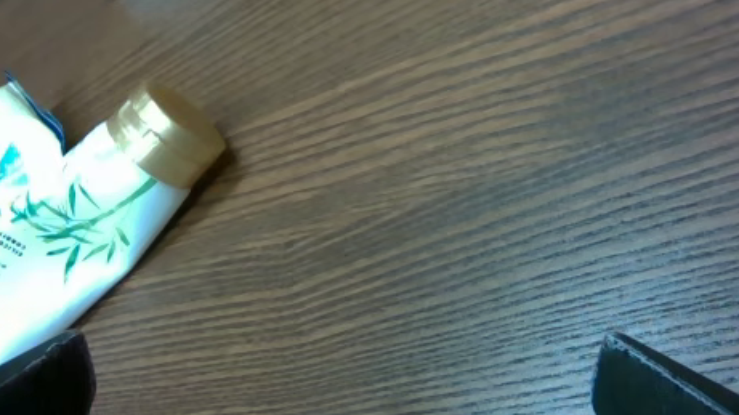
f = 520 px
Ignoring left-right and up-down, how far ahead of the fingers along the tool axis is the packet seen at column 0, row 146? Reply in plain English. The forward distance from the fingertips along the gripper's pointing direction to the packet seen at column 0, row 146 is 229 mm.
am i left of the packet seen at column 0, row 146
(yes/no) no
